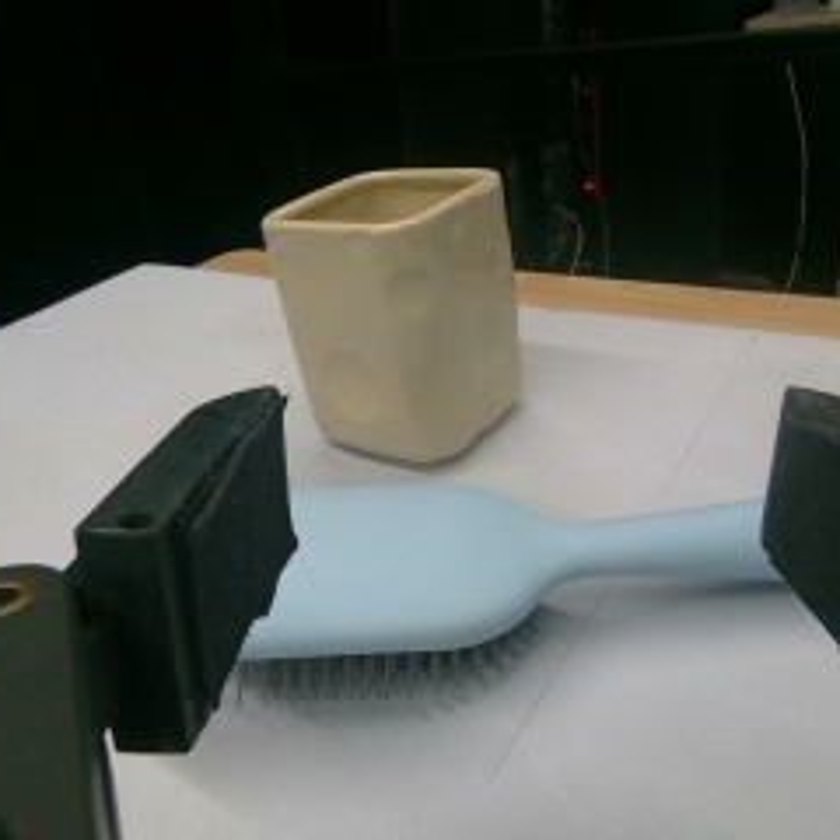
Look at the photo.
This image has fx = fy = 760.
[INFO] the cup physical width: 91 mm
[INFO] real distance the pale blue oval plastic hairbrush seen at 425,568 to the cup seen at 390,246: 119 mm
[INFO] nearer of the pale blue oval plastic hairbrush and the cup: the pale blue oval plastic hairbrush
